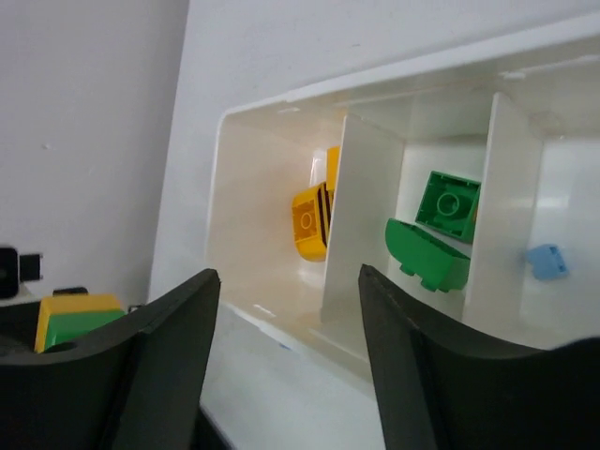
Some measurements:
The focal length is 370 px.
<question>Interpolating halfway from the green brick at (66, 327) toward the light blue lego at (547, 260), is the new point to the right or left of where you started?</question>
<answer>Right</answer>
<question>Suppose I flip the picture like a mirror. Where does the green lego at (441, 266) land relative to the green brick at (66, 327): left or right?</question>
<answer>Left</answer>
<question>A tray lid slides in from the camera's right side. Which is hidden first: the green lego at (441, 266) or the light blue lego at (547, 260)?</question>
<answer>The light blue lego</answer>
